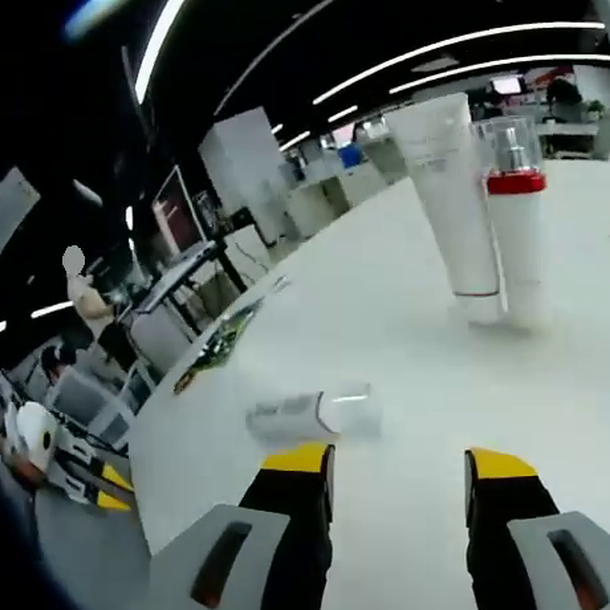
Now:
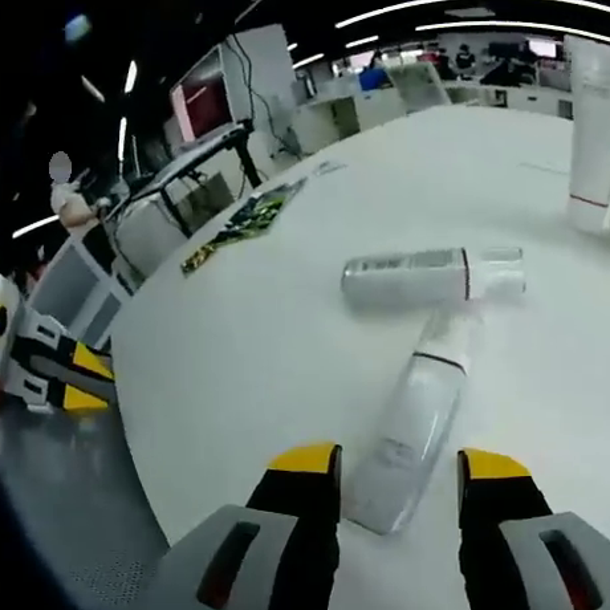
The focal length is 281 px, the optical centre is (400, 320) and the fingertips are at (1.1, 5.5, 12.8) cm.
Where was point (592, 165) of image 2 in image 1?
[461, 251]
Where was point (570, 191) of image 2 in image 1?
[452, 287]
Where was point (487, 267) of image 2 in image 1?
[338, 407]
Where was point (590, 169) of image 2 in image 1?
[462, 255]
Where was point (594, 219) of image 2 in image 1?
[484, 308]
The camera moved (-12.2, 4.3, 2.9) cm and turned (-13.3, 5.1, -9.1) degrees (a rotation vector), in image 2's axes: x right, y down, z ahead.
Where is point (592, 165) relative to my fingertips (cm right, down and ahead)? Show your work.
Same point in image 1: (461, 251)
Lens distortion: too large to triangulate
Depth by eye ~ 16.4 cm
Right of the camera ~ 15.7 cm
Down from the camera ~ -12.7 cm
Offset = (right, down, depth) - fingertips = (15.7, -12.7, 16.4) - (1.1, 5.5, 12.8) = (14.6, -18.2, 3.6) cm
Between the fingers? no
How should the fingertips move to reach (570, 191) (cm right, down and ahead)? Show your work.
Same point in image 1: (452, 287)
Lens distortion: too large to triangulate
Depth by eye ~ 20.3 cm
Right of the camera ~ 15.6 cm
Down from the camera ~ -11.8 cm
Offset = (right, down, depth) - fingertips = (15.6, -11.8, 20.3) - (1.1, 5.5, 12.8) = (14.5, -17.3, 7.5) cm
Between the fingers? no
